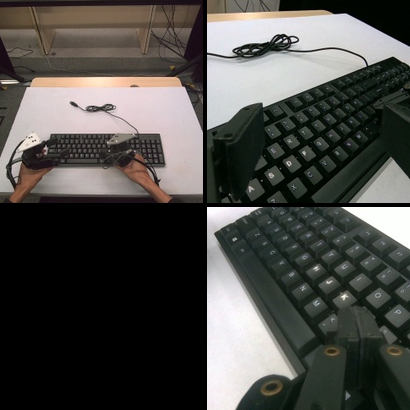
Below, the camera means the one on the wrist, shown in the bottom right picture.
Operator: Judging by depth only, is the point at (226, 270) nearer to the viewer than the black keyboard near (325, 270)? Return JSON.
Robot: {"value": false}
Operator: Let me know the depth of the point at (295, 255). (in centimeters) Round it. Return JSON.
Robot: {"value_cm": 17}
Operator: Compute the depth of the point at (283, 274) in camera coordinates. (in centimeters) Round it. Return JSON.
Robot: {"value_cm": 16}
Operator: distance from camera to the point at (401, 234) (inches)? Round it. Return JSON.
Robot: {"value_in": 7}
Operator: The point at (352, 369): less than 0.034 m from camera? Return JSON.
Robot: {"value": false}
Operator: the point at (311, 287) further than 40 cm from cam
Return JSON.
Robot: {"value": false}
